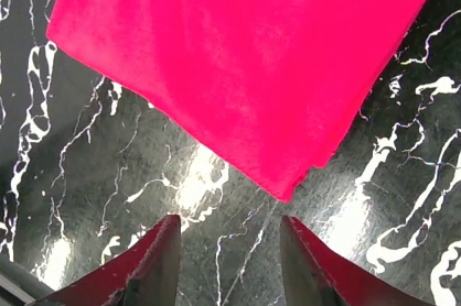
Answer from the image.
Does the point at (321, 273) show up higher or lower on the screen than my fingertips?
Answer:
lower
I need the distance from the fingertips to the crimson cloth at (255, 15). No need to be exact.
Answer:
6 in
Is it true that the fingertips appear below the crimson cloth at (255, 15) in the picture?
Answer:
yes
